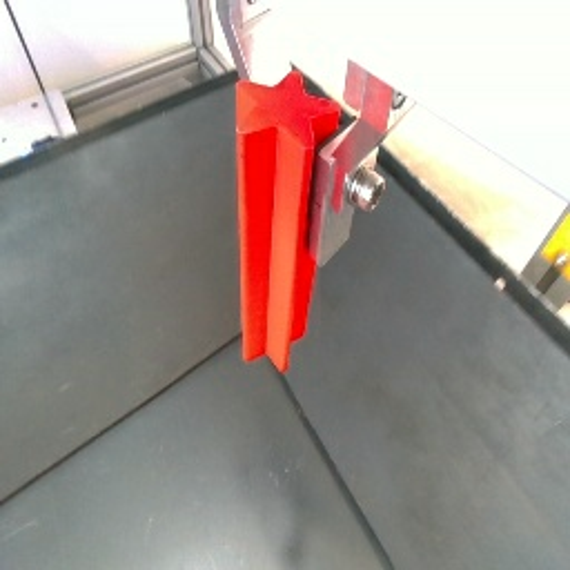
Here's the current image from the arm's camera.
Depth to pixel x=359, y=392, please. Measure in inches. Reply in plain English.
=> From the viewpoint of this photo, pixel x=359, y=392 is 13.7 inches away.
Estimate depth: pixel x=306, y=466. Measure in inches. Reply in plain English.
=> From where the picture was taken, pixel x=306, y=466 is about 14.4 inches away.
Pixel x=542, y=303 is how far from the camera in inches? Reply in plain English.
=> Pixel x=542, y=303 appears at a camera distance of 10.7 inches.
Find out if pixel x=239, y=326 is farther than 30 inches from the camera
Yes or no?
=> no
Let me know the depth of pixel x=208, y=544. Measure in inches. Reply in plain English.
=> In camera coordinates, pixel x=208, y=544 has a depth of 13.0 inches.
